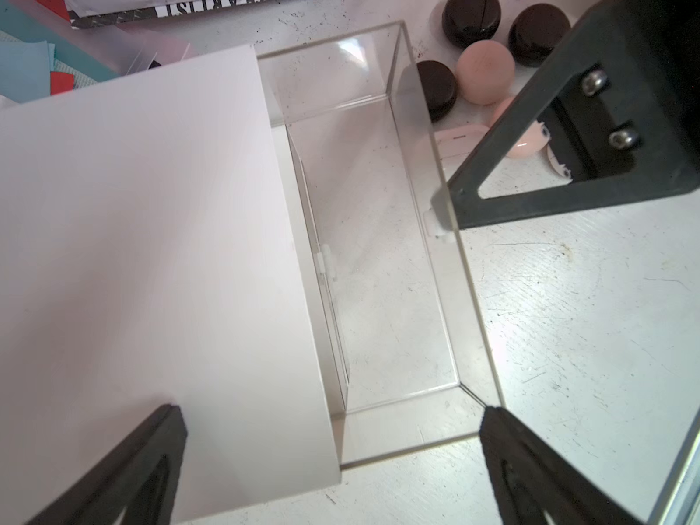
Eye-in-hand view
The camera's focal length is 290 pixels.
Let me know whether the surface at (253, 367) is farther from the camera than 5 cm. yes
